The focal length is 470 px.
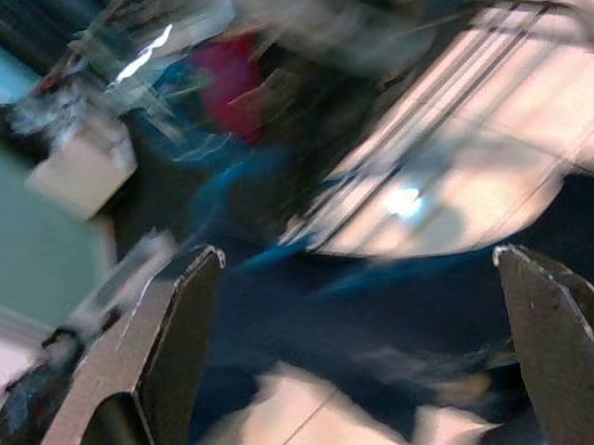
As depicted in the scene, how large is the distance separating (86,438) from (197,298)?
33 millimetres

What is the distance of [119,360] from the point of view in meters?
0.073

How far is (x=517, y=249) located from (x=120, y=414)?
0.086 m

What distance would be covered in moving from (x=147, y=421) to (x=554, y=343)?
72 mm

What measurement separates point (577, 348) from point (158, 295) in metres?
0.074

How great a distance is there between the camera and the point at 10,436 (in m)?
1.006

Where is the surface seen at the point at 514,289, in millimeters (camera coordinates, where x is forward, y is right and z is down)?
(104, 49, 15)

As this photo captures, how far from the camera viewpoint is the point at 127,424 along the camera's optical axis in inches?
2.72

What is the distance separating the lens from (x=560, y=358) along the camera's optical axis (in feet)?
0.273

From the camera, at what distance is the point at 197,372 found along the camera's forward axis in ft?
0.304

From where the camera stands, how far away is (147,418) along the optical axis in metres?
0.072

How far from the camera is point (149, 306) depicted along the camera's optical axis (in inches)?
3.30

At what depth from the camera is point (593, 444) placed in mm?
74

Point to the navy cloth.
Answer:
[409, 309]

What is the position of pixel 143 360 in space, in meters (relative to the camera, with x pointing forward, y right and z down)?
(0.073, -0.023, 0.021)
